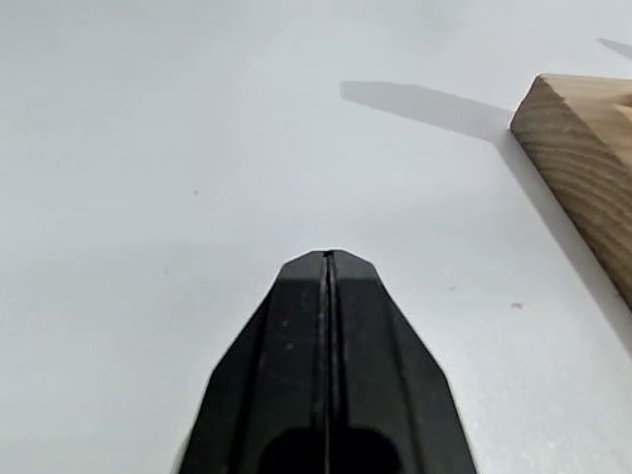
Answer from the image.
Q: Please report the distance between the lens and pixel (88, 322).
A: 0.102 m
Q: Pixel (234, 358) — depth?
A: 0.065 m
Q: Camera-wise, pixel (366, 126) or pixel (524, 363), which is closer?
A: Pixel (524, 363)
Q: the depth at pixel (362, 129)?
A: 0.178 m
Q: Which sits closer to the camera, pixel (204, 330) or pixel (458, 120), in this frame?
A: Pixel (204, 330)
